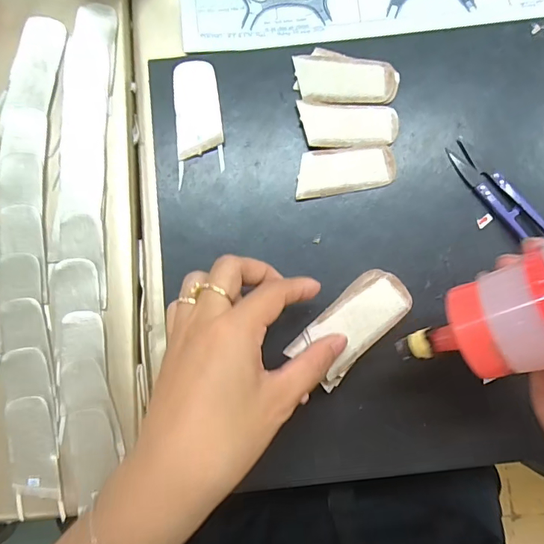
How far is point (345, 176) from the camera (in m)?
0.30
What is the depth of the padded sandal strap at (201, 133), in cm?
30.8
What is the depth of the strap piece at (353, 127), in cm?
30.5
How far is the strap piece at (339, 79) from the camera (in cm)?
30.8
